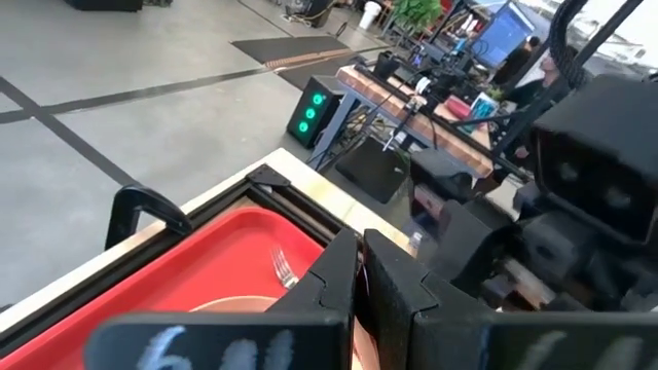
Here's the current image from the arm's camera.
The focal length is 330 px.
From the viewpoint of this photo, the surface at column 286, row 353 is 36 millimeters away.
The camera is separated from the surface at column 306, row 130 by 2373 millimeters.
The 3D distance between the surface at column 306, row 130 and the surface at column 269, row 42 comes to 2005 millimeters.
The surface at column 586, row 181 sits 128 millimeters from the camera.
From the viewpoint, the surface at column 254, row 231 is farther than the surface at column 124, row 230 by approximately 68 millimeters.
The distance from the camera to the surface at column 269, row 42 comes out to 3831 millimeters.
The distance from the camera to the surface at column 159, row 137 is 1863 millimeters.
